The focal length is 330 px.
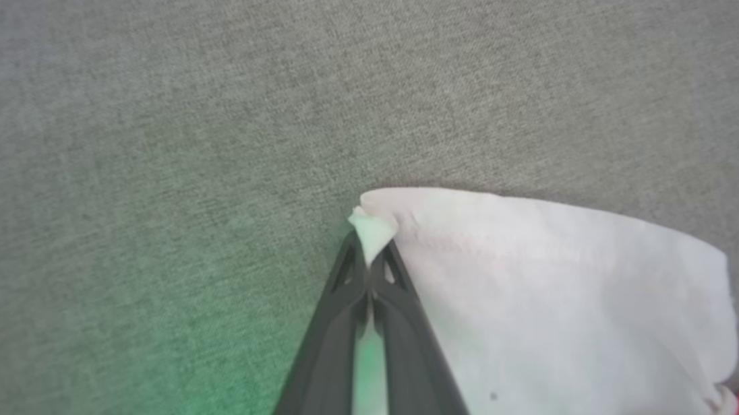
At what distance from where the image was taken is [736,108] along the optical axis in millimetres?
128

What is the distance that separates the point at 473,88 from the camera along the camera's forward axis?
11.7 cm

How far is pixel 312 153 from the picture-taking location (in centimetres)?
11.2

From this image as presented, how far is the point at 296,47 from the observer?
114 millimetres

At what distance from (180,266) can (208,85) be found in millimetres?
61

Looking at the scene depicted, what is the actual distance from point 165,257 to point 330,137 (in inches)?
2.58

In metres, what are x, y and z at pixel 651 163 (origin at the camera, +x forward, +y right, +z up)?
(0.123, 0.109, 0.017)

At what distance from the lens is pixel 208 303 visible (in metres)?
0.109

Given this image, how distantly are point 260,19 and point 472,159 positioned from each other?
0.090 meters

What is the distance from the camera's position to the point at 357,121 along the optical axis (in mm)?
113

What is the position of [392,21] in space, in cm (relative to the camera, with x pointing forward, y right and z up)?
(11.7, 0.8, 6.8)

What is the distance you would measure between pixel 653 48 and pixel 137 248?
8.09 inches

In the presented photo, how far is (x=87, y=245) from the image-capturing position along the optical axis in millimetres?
106

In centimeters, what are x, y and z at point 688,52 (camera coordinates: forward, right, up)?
(12.7, 13.3, 6.4)

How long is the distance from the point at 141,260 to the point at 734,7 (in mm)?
261

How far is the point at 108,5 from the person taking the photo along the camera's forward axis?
4.32 inches

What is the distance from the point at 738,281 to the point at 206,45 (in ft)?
0.739

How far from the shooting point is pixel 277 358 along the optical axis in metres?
0.111
